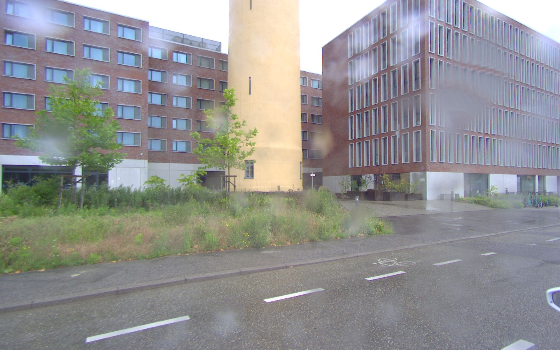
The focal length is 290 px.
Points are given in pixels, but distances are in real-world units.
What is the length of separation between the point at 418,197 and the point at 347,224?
67.2 ft

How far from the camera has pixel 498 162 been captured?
33630mm

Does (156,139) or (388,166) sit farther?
(156,139)

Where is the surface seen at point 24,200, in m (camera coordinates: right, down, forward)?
(-9.89, 0.85, 11.04)

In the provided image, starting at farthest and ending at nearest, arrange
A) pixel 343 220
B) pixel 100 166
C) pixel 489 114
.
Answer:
pixel 489 114, pixel 100 166, pixel 343 220

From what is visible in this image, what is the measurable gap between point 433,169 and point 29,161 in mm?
40351

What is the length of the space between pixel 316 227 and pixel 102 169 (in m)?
10.2

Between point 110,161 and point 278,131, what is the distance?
19729mm

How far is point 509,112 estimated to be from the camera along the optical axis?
3506 cm

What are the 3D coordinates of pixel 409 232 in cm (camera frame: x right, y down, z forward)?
(428, 180, 966)

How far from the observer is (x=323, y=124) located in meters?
41.5

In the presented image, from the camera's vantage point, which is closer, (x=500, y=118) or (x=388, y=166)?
(x=388, y=166)

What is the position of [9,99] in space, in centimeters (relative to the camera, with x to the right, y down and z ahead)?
(-2738, -747, 2881)

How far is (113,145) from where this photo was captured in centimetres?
1297

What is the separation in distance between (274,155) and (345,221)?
2074cm

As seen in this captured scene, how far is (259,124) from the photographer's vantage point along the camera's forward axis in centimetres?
2984

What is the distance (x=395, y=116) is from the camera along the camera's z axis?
30.2 metres

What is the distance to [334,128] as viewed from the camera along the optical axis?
39.3 metres

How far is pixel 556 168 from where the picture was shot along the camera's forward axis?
40808 mm

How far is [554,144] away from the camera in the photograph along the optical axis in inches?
1591

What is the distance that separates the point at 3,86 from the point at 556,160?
223ft

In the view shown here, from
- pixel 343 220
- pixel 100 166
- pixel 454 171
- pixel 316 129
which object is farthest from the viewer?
pixel 316 129

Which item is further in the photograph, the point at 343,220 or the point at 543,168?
the point at 543,168
